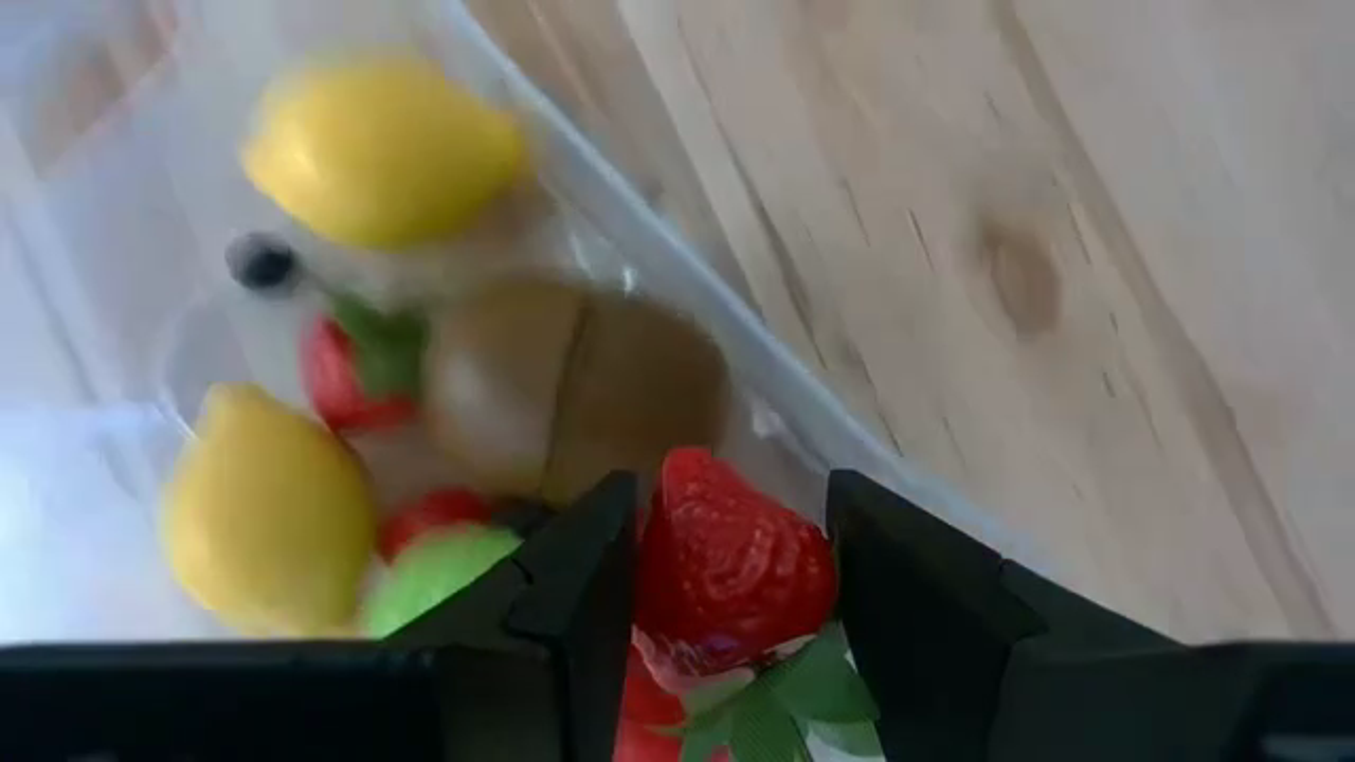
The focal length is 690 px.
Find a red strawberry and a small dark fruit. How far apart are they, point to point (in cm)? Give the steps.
Red strawberry: pixel (735, 574), depth ≈ 9.0 cm
Small dark fruit: pixel (261, 257), depth ≈ 17.5 cm
Difference in the image plane ≈ 12.9 cm
Depth difference = 17.5 − 9.0 = 8.5 cm
Distance = √(difference in the image plane² + depth difference²) = √(12.9² + 8.5²) = 15.4 cm
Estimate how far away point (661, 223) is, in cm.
17.9
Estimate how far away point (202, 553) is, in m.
0.144
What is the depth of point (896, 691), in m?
0.081
